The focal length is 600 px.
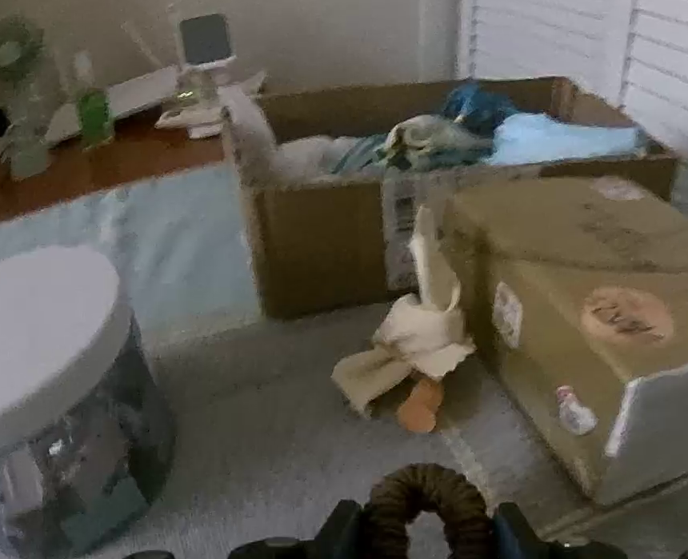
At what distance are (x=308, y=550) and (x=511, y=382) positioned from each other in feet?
0.431

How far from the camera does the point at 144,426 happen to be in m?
0.194

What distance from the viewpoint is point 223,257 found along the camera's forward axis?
328 millimetres

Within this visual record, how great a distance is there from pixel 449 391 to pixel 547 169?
0.372 ft

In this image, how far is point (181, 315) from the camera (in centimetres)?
28.6

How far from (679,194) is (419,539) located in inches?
12.53

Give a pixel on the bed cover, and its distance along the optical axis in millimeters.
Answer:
(293, 445), 211 millimeters

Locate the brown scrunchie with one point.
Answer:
(430, 549)

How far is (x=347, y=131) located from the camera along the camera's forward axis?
36.3cm

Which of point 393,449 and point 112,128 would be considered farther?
point 112,128

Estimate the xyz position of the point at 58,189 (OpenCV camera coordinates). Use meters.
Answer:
(-0.322, -0.110, 0.613)

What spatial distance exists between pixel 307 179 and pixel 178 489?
17.1 centimetres

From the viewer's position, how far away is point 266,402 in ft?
0.756

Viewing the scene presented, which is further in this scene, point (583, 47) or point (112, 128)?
point (112, 128)

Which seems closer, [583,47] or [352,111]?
[352,111]

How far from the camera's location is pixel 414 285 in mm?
280

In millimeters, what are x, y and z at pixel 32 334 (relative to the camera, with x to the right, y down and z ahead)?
(-97, 13, 167)

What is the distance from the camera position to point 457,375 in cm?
23.2

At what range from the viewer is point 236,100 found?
306mm
